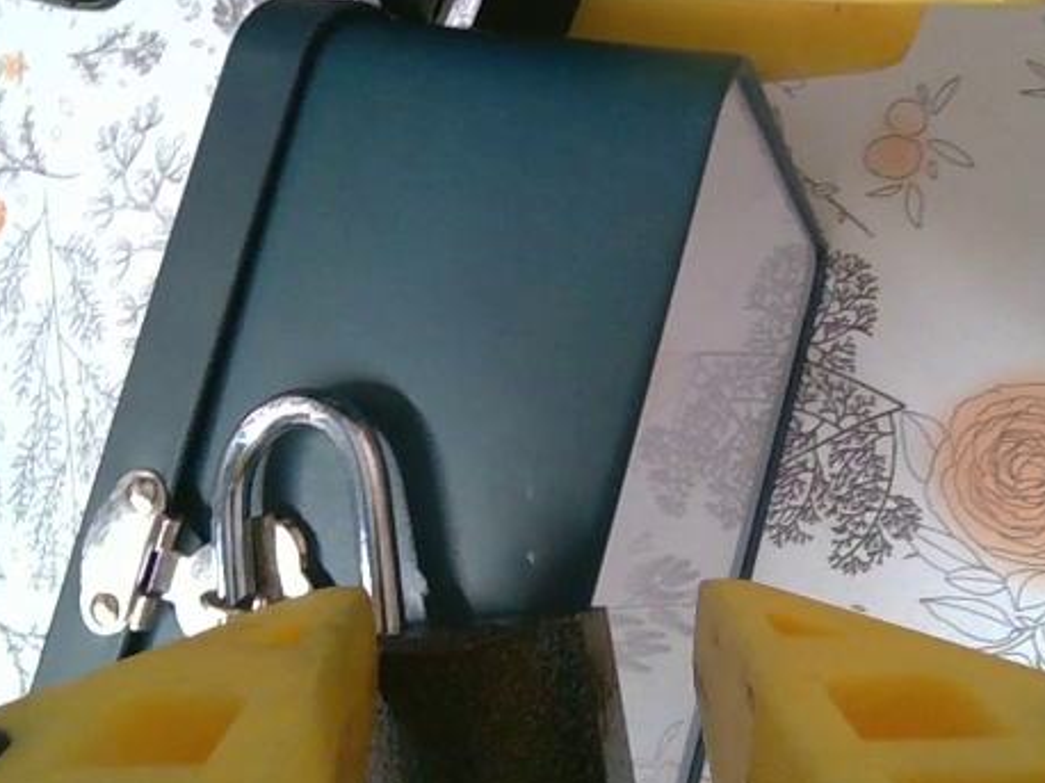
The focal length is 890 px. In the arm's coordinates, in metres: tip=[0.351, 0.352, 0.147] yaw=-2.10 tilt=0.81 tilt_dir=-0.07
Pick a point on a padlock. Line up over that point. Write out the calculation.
Padlock: at (473, 731)
Where the gripper would land: (535, 624)
Error right in the picture ≈ -0.002 m
Error up in the picture ≈ -0.009 m
Picture right, in the arm's axes = (cos(yaw), sin(yaw)) = (cos(-2.10), sin(-2.10)) = (-0.505, -0.863)
Picture up, in the arm's axes = (-sin(yaw), cos(yaw)) = (0.863, -0.505)
Move = error right × picture right + error up × picture up = -0.002 × (-0.505, -0.863) + (-0.009) × (0.863, -0.505) = (-0.007, 0.006) m
Target = tip + move = (0.351, 0.352) + (-0.007, 0.006) = (0.344, 0.358) m
Length of the move = √((-0.007)² + 0.006²) = 0.009 m
Lined up before the move (within 0.02 m)? 0.009 < 0.02, so yes
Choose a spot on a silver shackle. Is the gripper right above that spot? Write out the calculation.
Silver shackle: at (318, 480)
Where the gripper would land: (535, 624)
Error right in the picture ≈ -0.036 m
Error up in the picture ≈ 0.016 m
Picture right, in the arm's axes = (cos(yaw), sin(yaw)) = (cos(-2.10), sin(-2.10)) = (-0.505, -0.863)
Picture up, in the arm's axes = (-sin(yaw), cos(yaw)) = (0.863, -0.505)
Move = error right × picture right + error up × picture up = -0.036 × (-0.505, -0.863) + 0.016 × (0.863, -0.505) = (0.032, 0.023) m
Target = tip + move = (0.351, 0.352) + (0.032, 0.023) = (0.383, 0.375) m
Length of the move = √(0.032² + 0.023²) = 0.039 m
Lined up (within 0.02 m)? 0.039 ≥ 0.02, so no
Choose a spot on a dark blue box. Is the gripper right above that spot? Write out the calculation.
Dark blue box: at (473, 263)
Where the gripper would land: (535, 624)
Error right in the picture ≈ -0.011 m
Error up in the picture ≈ 0.042 m
Picture right, in the arm's axes = (cos(yaw), sin(yaw)) = (cos(-2.10), sin(-2.10)) = (-0.505, -0.863)
Picture up, in the arm's axes = (-sin(yaw), cos(yaw)) = (0.863, -0.505)
Move = error right × picture right + error up × picture up = -0.011 × (-0.505, -0.863) + 0.042 × (0.863, -0.505) = (0.042, -0.012) m
Target = tip + move = (0.351, 0.352) + (0.042, -0.012) = (0.393, 0.340) m
Length of the move = √(0.042² + (-0.012)²) = 0.044 m
Lined up (within 0.02 m)? 0.044 ≥ 0.02, so no
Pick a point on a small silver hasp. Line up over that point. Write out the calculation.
Small silver hasp: at (131, 549)
Where the gripper would land: (535, 624)
Error right in the picture ≈ -0.062 m
Error up in the picture ≈ 0.008 m
Picture right, in the arm's axes = (cos(yaw), sin(yaw)) = (cos(-2.10), sin(-2.10)) = (-0.505, -0.863)
Picture up, in the arm's axes = (-sin(yaw), cos(yaw)) = (0.863, -0.505)
Move = error right × picture right + error up × picture up = -0.062 × (-0.505, -0.863) + 0.008 × (0.863, -0.505) = (0.038, 0.049) m
Target = tip + move = (0.351, 0.352) + (0.038, 0.049) = (0.389, 0.401) m
Length of the move = √(0.038² + 0.049²) = 0.062 m
Lined up before the move (within 0.02 m)? 0.062 ≥ 0.02, so no
